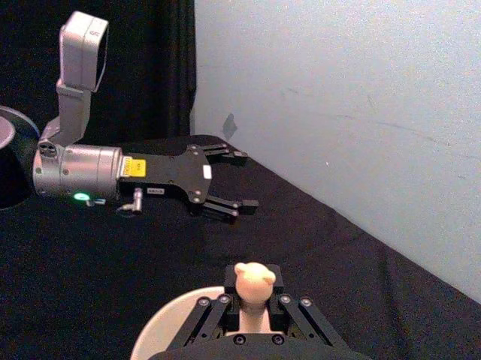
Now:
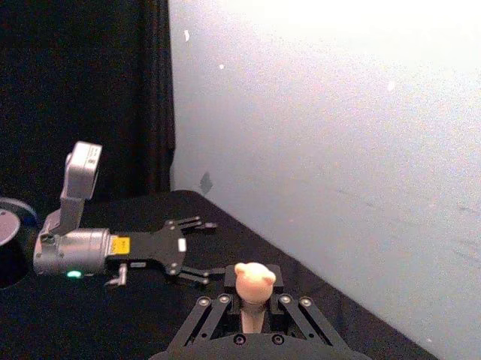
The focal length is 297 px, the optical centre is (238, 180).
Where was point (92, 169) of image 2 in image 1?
[95, 43]
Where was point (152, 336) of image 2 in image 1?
[171, 275]
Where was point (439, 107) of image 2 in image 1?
out of view
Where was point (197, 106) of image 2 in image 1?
[221, 39]
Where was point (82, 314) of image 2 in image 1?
[94, 248]
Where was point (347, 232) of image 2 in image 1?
[397, 174]
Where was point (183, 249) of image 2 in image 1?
[209, 176]
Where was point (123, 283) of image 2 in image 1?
[138, 208]
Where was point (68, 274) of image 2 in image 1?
[74, 197]
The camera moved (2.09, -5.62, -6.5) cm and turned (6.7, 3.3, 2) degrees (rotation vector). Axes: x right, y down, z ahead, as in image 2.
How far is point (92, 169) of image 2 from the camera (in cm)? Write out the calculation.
Match in image 1: (95, 43)
Lens distortion: small
Without the rotation = (95, 43) rotated by (-6.7, -3.3, -2) degrees = (76, 85)
Shift in y = 85 - 169 = -84 px
Pixels from centre = 85 - 180 = -95 px
Depth = (focal length × move down - pixels from centre × move ahead) / shift = (297 × (-5.62) - (-95) × (-6.5)) / (-84) = (-1669.14 - 617.5) / (-84) = -2286.64 / (-84) = 27.2 cm
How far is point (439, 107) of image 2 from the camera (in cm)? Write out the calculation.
Match in image 1: out of view, so can't triangulate
Estimated depth ≈ 37.8 cm
